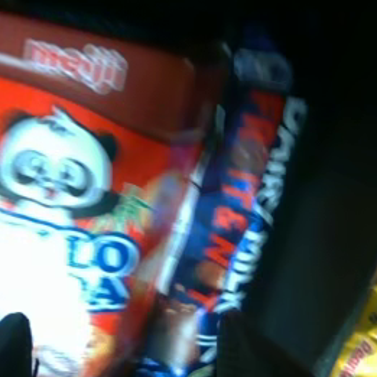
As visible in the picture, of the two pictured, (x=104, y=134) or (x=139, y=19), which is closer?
(x=104, y=134)

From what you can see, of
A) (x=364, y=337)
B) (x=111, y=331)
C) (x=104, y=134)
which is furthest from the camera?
(x=364, y=337)

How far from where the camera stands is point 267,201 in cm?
14.4

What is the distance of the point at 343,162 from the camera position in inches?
4.78

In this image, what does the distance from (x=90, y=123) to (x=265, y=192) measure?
0.056 metres

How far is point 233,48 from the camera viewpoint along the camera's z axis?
13.1 centimetres

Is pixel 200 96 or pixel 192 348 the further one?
pixel 192 348

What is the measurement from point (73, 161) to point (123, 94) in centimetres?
2.2

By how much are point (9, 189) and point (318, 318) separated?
8.5 cm

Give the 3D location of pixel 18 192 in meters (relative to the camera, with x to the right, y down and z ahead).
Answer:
(-0.047, 0.001, 0.124)

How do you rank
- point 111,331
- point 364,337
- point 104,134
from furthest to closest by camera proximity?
point 364,337, point 111,331, point 104,134

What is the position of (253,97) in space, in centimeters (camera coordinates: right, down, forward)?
(1.8, -2.5, 13.4)

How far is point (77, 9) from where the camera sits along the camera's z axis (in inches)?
5.94

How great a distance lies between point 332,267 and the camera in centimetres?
11.5

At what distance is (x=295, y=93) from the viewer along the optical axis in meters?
0.134

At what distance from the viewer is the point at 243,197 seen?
0.144 meters

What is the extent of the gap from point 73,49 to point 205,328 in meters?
0.099

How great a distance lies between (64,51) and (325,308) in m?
0.088

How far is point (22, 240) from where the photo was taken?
0.128 meters

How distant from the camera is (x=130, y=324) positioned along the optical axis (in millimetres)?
149

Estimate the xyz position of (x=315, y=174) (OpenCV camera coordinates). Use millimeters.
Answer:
(34, -4, 135)

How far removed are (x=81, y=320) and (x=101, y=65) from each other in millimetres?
75
